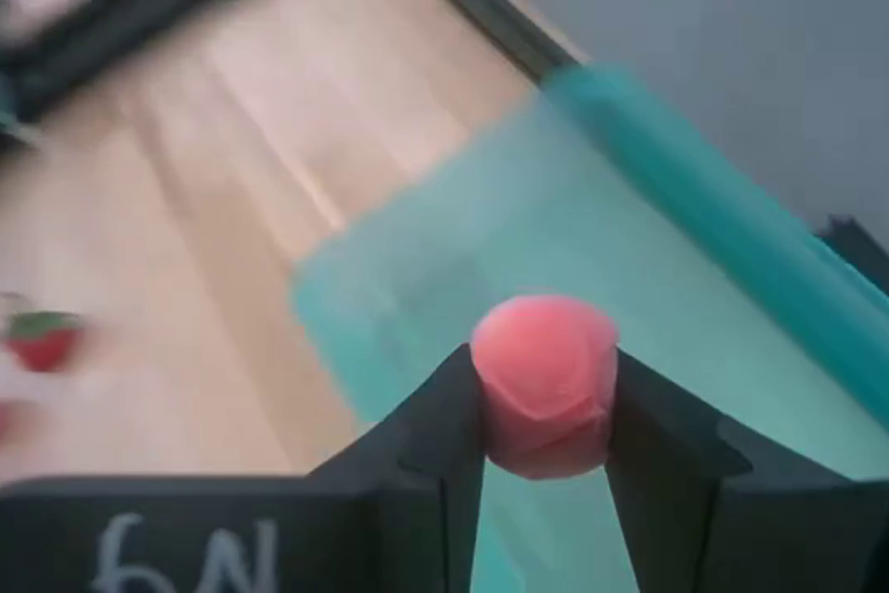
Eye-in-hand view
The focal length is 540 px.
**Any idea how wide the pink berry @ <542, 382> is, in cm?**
About 2.3 cm.

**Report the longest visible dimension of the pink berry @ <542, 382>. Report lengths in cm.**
About 3.2 cm.

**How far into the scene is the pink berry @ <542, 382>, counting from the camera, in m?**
About 0.088 m.

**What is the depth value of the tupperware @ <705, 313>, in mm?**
About 264 mm.

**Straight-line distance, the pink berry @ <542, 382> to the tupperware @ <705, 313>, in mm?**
About 202 mm.

